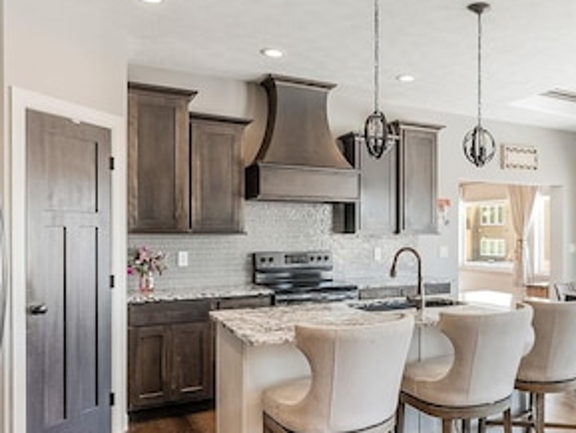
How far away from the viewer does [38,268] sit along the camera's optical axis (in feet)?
11.8

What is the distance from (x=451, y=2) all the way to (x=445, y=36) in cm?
59

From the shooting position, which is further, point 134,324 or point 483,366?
point 134,324

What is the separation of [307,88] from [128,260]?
213cm

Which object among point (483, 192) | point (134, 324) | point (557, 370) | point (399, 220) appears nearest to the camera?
point (557, 370)

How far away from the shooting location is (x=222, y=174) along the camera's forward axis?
196 inches

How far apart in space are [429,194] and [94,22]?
11.1 ft

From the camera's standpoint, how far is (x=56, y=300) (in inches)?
146

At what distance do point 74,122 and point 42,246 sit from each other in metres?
0.77

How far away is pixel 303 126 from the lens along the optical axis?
526 centimetres

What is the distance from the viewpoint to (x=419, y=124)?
5747 millimetres

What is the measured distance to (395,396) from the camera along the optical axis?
245 centimetres

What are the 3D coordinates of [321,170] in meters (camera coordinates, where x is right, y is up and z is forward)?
(0.34, 0.41, 5.21)

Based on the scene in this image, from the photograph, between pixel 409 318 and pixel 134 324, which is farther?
pixel 134 324

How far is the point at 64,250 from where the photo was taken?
148 inches

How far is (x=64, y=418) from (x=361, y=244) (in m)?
3.08

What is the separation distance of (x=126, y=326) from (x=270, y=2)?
2.38 metres

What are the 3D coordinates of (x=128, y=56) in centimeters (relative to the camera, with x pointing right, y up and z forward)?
(-116, 122, 479)

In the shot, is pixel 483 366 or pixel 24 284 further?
pixel 24 284

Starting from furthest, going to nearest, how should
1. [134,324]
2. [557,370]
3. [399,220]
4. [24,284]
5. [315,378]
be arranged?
[399,220] > [134,324] > [24,284] > [557,370] > [315,378]

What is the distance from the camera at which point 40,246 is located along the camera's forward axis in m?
3.61

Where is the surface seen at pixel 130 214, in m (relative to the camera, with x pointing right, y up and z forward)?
(-1.12, 0.01, 4.60)

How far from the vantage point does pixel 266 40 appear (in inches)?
170
